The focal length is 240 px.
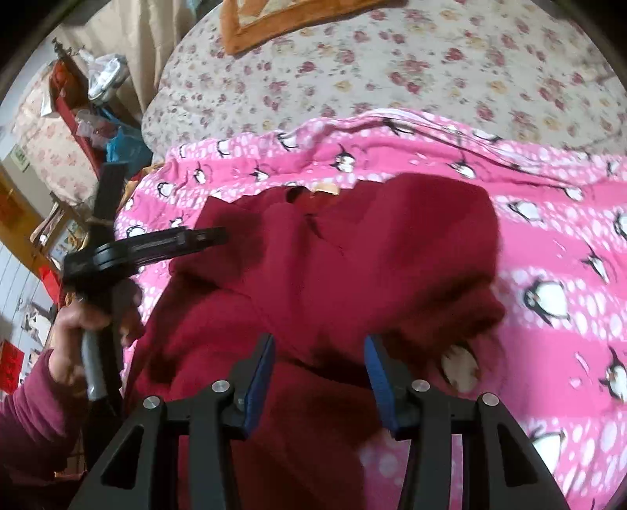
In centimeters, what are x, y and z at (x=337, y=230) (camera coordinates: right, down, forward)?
(2.2, -4.7, 23.6)

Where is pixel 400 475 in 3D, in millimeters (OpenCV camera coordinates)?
(58, 134, 116)

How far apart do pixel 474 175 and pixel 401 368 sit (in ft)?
1.022

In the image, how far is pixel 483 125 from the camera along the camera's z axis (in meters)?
0.235

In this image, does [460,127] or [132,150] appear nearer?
[460,127]

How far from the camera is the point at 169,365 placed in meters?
0.209

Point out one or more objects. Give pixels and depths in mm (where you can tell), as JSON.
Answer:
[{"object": "flowered bedsheet", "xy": [431, 66]}, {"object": "pink blanket", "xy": [549, 243]}, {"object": "tan neck label", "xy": [323, 188], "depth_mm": 333}, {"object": "orange-edged cloth", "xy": [250, 35]}]

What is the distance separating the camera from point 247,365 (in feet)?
0.296

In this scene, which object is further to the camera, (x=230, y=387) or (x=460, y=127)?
(x=460, y=127)

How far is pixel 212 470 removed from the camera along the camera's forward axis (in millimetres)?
41

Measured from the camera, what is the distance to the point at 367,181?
30.2 cm

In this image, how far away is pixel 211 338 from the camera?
208 mm

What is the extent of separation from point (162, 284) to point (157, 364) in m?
0.178

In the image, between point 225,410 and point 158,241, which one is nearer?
point 225,410

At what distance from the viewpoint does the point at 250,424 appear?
6.7 cm

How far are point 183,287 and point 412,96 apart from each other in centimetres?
42.6

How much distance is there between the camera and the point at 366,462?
0.420ft

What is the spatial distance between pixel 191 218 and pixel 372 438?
1.731 feet
